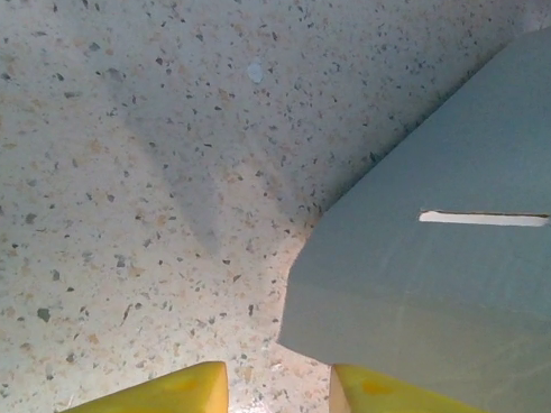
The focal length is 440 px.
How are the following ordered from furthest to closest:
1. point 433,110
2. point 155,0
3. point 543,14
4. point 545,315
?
point 543,14, point 433,110, point 155,0, point 545,315

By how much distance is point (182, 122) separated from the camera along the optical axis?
0.158 m

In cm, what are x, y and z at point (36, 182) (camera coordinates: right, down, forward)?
(-7.1, -0.7, 13.0)

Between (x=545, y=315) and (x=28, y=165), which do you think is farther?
(x=28, y=165)

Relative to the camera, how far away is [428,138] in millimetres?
205

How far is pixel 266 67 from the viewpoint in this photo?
0.596 feet

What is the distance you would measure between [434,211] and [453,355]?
0.172 ft

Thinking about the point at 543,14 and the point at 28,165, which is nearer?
the point at 28,165

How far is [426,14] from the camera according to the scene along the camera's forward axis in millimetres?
249

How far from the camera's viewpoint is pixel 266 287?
17.4cm

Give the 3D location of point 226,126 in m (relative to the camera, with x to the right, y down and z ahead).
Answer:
(-0.019, -0.031, 0.169)

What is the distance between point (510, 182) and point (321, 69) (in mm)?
98

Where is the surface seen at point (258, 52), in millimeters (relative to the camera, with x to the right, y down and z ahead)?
(-7, -62, 180)

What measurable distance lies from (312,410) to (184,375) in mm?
121

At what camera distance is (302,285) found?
152 mm

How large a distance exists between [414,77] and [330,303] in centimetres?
15.2

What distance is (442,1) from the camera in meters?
0.258

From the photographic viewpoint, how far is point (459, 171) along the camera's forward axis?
0.528 ft

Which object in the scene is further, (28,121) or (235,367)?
(235,367)

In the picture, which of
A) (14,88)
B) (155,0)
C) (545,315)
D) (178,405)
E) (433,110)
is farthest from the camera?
(433,110)

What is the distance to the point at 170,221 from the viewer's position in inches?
6.02

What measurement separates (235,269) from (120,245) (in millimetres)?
44

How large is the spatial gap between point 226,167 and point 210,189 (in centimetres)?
1.1
